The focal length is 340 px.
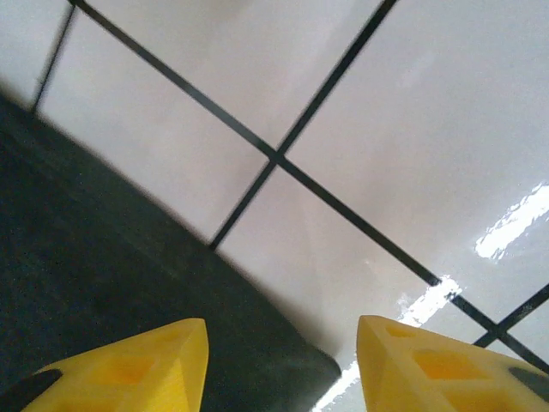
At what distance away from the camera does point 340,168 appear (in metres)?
0.120

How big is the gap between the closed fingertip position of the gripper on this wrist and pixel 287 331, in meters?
0.045

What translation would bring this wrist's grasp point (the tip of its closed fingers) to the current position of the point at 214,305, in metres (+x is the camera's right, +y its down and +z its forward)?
(-0.027, 0.005, 0.045)

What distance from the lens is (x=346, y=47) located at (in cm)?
11.0

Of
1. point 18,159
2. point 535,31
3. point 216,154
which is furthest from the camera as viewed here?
point 18,159

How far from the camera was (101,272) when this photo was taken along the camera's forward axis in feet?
0.493

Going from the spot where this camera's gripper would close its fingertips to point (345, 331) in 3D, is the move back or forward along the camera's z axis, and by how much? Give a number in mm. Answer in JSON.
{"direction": "forward", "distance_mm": 41}

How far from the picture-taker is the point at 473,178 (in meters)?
0.109

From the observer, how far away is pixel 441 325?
12.3 cm

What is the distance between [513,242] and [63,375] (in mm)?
129

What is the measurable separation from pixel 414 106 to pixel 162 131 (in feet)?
0.306

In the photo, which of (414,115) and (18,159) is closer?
(414,115)

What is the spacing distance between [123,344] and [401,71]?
0.361 ft

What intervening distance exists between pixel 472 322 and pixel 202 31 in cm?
14.2

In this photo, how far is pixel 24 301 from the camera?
6.43 inches

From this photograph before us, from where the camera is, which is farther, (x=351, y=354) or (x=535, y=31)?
(x=351, y=354)

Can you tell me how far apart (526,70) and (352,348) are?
112 millimetres

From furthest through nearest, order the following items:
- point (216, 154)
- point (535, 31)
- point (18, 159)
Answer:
point (18, 159) → point (216, 154) → point (535, 31)

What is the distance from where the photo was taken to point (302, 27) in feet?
0.368

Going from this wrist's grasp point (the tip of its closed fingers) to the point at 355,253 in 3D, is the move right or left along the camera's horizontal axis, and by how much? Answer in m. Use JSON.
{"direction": "right", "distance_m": 0.028}

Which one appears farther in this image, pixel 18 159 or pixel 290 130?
pixel 18 159

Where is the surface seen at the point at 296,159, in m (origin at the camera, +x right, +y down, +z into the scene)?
(0.008, -0.018, 0.123)

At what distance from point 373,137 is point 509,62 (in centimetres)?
4.4

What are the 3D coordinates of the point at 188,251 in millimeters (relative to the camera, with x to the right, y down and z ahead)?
(-35, 17, 139)

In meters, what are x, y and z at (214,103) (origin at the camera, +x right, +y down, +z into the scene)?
(-0.022, -0.039, 0.126)

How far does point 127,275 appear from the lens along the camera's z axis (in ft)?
0.482

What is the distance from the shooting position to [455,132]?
0.108 meters
